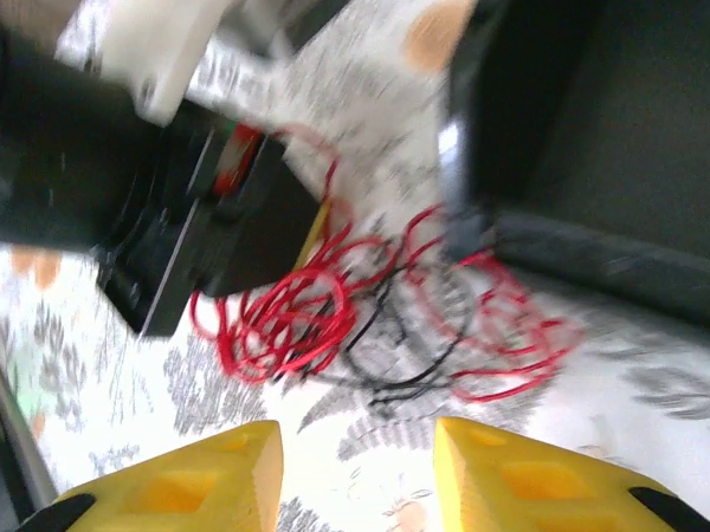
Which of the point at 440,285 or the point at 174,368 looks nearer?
the point at 440,285

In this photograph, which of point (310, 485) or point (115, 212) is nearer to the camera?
point (115, 212)

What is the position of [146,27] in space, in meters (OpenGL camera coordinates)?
(-0.058, 0.067, -0.127)

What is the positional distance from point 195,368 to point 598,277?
19.1 cm

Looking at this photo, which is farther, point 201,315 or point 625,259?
point 201,315

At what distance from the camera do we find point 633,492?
0.062 meters

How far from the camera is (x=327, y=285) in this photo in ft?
0.675

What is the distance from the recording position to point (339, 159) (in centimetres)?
22.8

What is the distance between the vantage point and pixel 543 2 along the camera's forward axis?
134mm

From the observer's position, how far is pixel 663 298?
0.122m

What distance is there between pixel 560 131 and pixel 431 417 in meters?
0.121

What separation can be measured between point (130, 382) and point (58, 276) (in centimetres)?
11.5

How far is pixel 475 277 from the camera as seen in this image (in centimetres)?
18.2

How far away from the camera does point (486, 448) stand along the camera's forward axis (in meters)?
0.075

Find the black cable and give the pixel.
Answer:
(387,389)

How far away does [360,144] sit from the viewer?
224mm

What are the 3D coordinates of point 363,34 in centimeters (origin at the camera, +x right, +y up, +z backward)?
(0.5, 12.2, -24.1)

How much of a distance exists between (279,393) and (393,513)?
0.070 m

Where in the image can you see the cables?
(326, 324)
